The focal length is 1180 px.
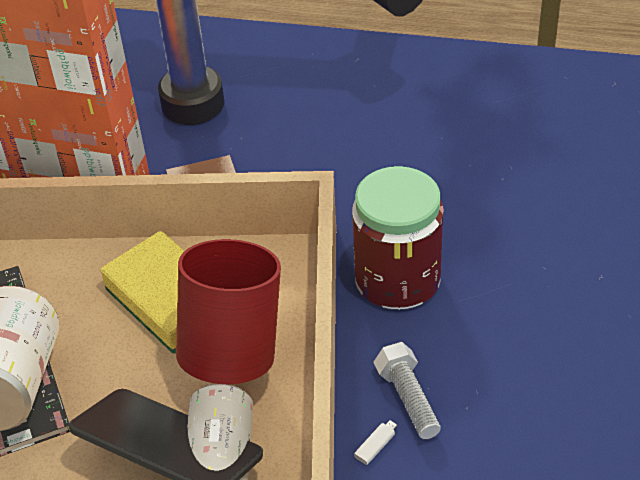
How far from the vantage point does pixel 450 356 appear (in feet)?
3.45

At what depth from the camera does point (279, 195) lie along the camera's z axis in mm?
1122

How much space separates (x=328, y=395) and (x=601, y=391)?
250 mm

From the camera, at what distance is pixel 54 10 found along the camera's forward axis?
1.01 metres

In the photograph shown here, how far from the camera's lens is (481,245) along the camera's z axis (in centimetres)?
114.2

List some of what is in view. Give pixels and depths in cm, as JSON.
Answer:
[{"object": "bolt", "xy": [407, 386], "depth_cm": 100.2}, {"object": "mug", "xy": [227, 318], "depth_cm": 94.2}]

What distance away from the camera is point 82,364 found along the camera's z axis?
106.1 centimetres

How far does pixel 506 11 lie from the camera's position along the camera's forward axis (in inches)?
110.75

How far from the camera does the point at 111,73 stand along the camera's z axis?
1078 mm

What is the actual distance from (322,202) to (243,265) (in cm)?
11.6

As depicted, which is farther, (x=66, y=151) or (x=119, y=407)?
(x=66, y=151)

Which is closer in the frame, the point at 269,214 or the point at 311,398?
the point at 311,398

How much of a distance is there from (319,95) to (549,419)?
1.579 ft

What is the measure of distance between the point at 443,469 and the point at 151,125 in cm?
53.0

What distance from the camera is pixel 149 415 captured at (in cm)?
97.5

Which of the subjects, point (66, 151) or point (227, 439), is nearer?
point (227, 439)

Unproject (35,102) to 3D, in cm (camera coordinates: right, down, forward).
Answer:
(-26.6, -12.9, 110.2)

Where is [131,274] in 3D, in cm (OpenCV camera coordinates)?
(-17.5, 3.2, 109.3)
